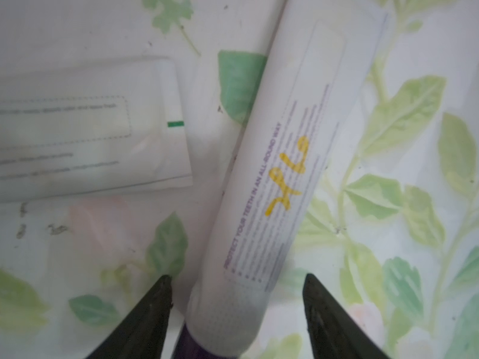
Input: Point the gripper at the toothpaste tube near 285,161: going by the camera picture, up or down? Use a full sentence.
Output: To face the toothpaste tube near 285,161 head-on, the arm should shift in its camera frame up.
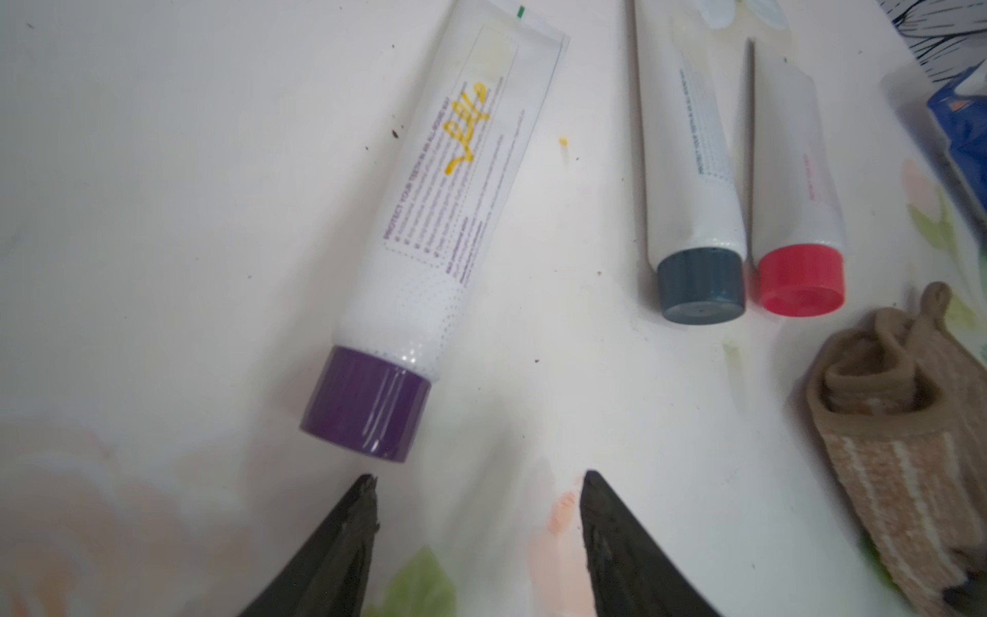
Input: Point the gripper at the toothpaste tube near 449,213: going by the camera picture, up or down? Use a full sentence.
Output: To face the toothpaste tube near 449,213 head-on, the arm should shift in its camera frame up.
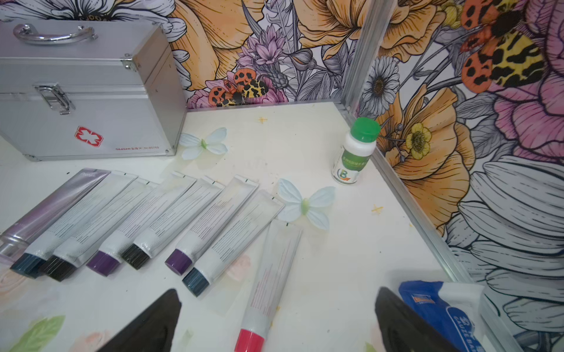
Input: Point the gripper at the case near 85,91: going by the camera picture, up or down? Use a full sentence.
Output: To face the case near 85,91 head-on, the arm should shift in its camera frame up.
